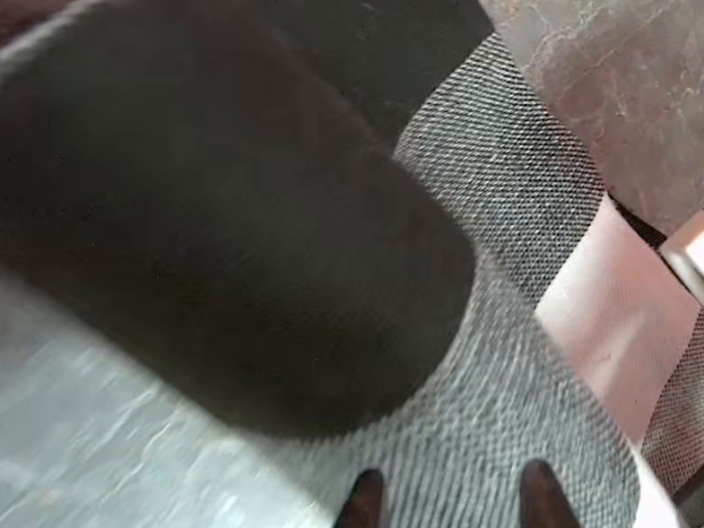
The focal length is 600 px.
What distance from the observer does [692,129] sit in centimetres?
28.2

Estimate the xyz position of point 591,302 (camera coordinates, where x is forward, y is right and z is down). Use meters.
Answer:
(0.234, 0.096, 0.014)

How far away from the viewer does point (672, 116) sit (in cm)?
27.5

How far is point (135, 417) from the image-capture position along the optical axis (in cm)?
17.3

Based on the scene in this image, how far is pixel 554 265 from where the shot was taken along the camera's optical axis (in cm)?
22.7

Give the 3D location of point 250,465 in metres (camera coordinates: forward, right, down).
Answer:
(0.186, -0.026, 0.050)

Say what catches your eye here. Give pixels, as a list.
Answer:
- grey fabric [487, 457]

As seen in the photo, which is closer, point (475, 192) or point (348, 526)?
point (348, 526)

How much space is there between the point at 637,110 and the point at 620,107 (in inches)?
0.50

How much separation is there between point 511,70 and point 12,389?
0.589 ft

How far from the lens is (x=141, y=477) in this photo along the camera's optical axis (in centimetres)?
17.4

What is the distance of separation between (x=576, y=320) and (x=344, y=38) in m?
0.133

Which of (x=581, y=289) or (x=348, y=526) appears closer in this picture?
(x=348, y=526)

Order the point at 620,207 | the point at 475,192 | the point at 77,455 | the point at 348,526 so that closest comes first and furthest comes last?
1. the point at 348,526
2. the point at 77,455
3. the point at 475,192
4. the point at 620,207

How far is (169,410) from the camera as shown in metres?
0.177

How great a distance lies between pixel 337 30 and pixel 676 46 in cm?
19.7

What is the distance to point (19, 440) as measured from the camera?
0.535ft

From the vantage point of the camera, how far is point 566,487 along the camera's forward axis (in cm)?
13.7
